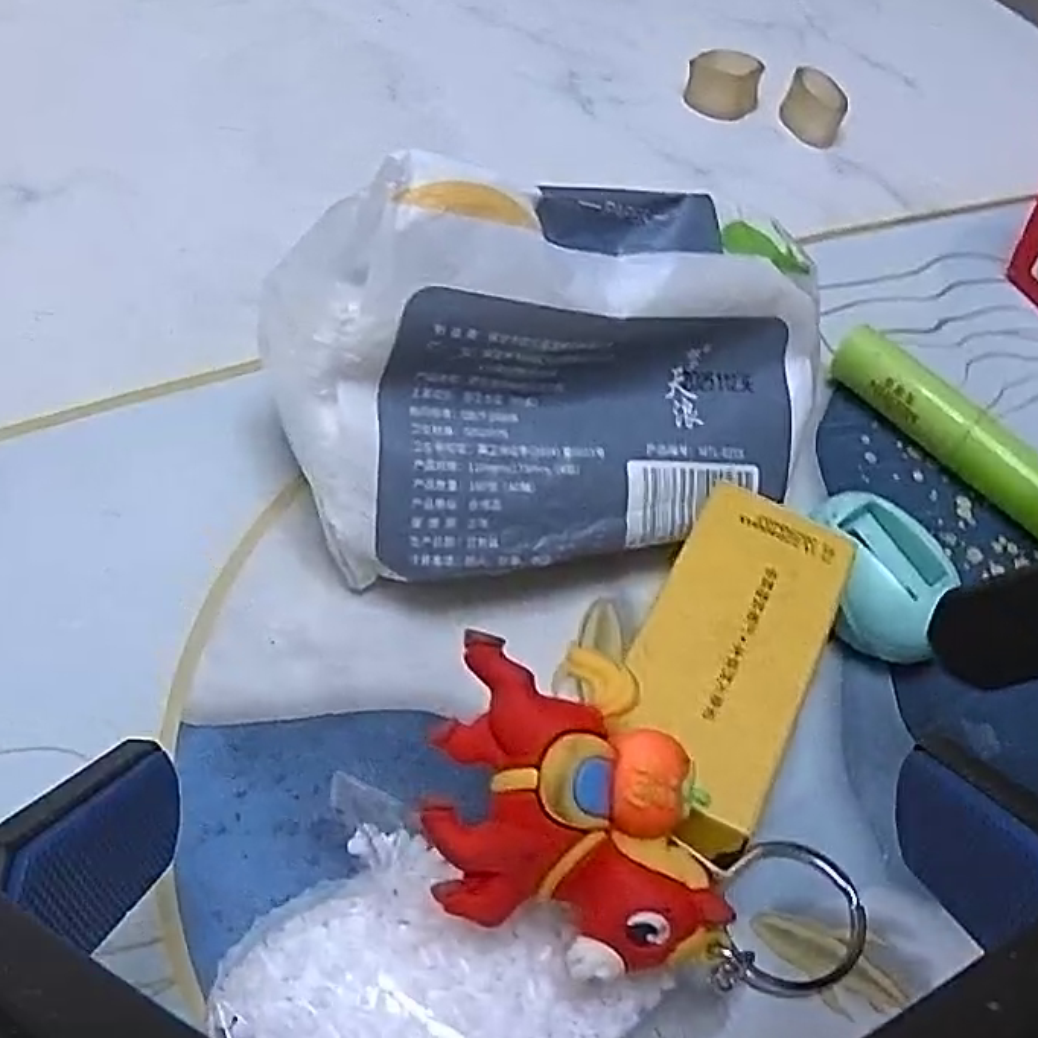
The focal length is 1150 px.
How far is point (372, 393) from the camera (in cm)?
20.5
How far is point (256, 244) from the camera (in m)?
0.292
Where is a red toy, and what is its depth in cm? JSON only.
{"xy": [591, 799], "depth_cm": 15.2}
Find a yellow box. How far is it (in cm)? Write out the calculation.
Location: (725, 656)
Edge pixels: (636, 638), (802, 703)
Size in the image = sqrt((802 - 636)**2 + (703 - 638)**2) = 178 px
True size ~ 3.0 cm
Depth = focal length * true size / size in the image = 1150 * 3.0 / 178 = 19.4 cm
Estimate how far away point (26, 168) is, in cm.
29.9
